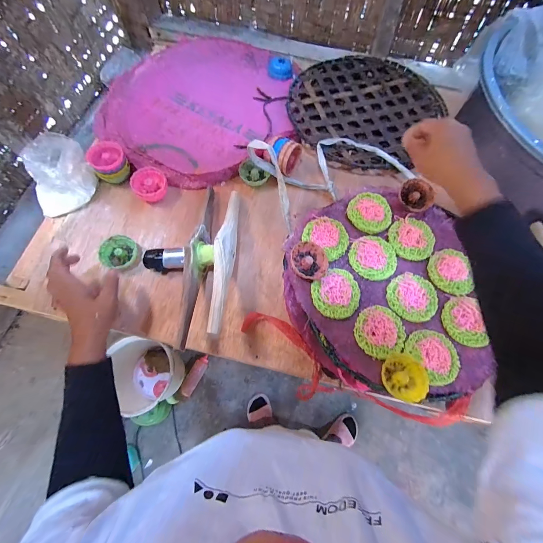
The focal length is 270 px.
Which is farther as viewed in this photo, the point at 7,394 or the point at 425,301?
the point at 7,394

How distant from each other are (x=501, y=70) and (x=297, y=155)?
1.238 feet

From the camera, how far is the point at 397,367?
405mm

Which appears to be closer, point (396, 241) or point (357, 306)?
point (357, 306)

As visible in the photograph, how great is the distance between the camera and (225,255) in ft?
1.392

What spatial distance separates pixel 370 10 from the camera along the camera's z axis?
29.04 inches

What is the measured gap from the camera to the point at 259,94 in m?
0.624

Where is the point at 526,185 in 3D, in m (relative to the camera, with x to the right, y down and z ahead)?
(0.425, -0.143, 0.456)

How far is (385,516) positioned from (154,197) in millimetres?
548

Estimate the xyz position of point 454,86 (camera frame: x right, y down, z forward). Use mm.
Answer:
(464, -468, 692)

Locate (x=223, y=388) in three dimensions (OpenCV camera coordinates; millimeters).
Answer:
(-224, 542, 1270)

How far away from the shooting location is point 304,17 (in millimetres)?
768

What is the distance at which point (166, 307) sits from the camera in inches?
18.24

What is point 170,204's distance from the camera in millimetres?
539

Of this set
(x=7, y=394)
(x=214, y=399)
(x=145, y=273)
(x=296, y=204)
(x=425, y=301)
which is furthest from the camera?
(x=214, y=399)

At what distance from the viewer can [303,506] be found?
24.9cm

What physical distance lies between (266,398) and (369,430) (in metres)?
0.468

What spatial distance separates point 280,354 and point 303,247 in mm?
178

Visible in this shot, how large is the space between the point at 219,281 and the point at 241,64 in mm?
562

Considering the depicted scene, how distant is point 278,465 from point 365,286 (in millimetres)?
282

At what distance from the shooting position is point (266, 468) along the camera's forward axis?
297mm

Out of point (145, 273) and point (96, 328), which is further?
point (145, 273)

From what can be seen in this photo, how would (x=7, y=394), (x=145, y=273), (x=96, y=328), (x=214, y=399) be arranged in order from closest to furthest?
(x=96, y=328) < (x=145, y=273) < (x=7, y=394) < (x=214, y=399)
